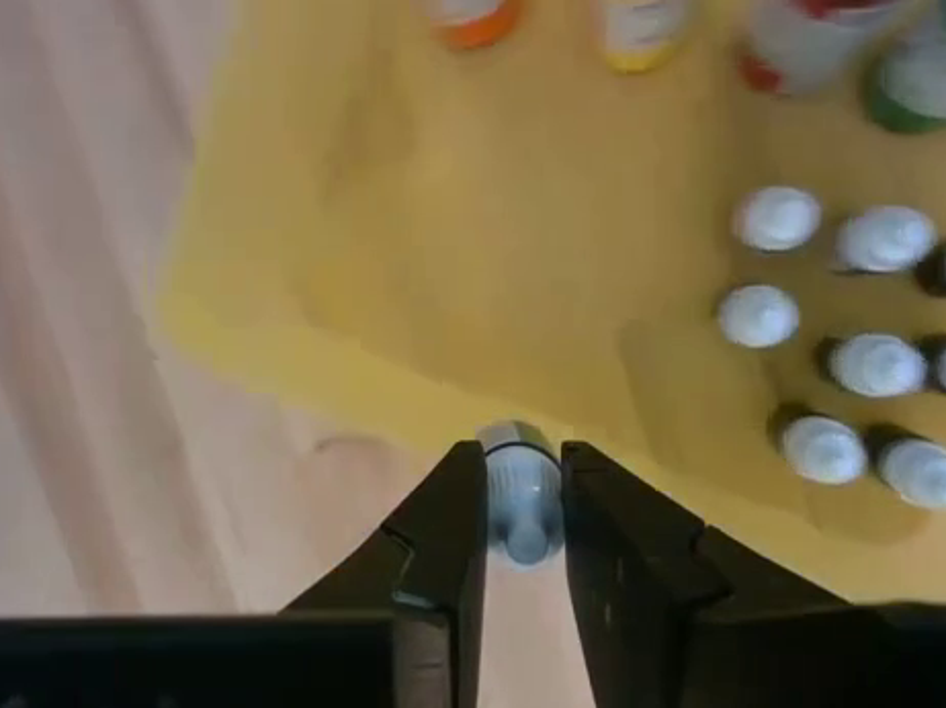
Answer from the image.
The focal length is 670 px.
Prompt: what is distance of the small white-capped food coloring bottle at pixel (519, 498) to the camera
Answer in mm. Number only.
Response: 100

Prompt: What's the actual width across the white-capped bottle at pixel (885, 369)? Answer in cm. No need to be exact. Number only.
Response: 2

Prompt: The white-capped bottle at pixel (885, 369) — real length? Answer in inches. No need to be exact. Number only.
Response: 1

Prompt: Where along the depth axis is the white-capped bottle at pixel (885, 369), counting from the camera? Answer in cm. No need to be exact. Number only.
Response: 17

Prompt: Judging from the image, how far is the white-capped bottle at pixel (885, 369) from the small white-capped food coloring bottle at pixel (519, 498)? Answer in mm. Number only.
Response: 126

